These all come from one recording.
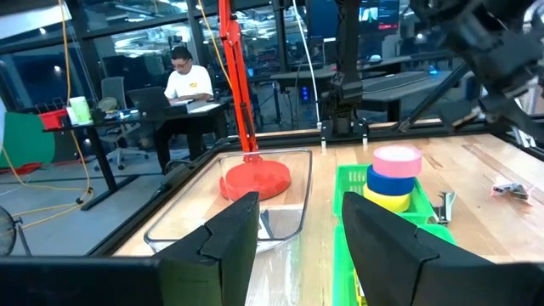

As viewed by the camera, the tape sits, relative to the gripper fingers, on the right.
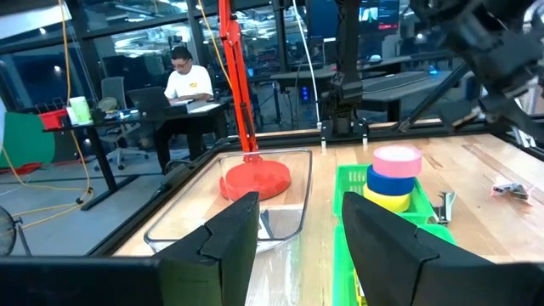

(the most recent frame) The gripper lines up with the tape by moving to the right.
